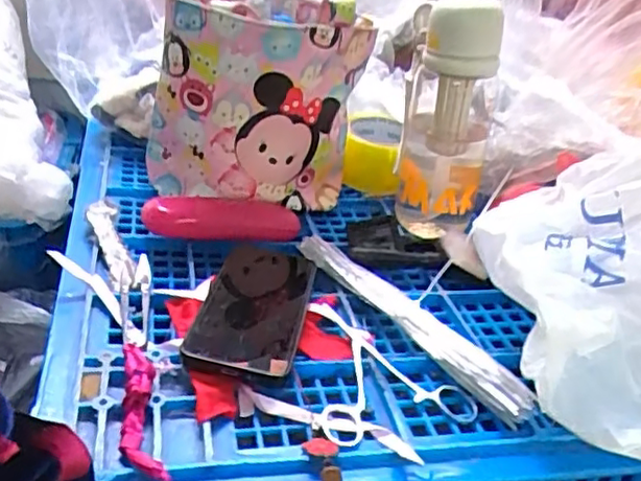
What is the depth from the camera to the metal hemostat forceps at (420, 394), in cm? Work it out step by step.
Opposite edges: (307, 310), (476, 418)
Real size across the line of sight ≈ 15.1 cm
Size in the image = sqrt((476 - 307)^2 + (418 - 310)^2) = 201 px
Focal length ≈ 670 px
Distance from the camera = focal length * real size / size in the image = 670 * 15.1 / 201 = 50.3 cm
